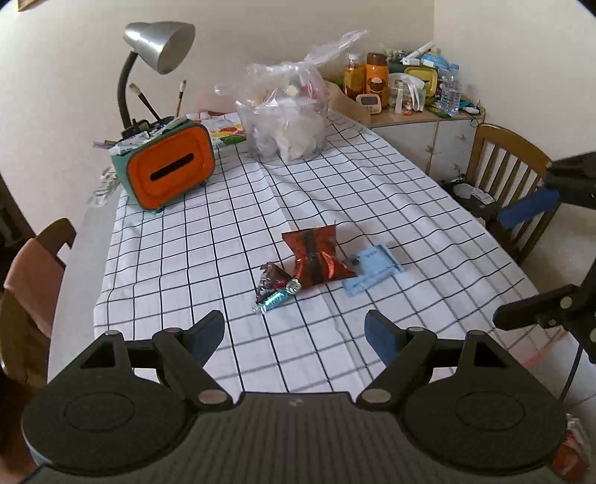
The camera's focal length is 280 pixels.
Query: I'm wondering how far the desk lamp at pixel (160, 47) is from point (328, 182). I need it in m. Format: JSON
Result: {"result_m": 0.471}
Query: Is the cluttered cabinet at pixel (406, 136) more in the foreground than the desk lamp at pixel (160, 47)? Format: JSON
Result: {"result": false}
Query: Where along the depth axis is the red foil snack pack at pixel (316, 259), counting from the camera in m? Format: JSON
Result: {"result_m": 0.357}
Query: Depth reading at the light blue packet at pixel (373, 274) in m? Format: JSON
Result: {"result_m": 0.367}
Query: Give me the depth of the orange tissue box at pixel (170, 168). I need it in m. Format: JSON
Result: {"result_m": 0.483}
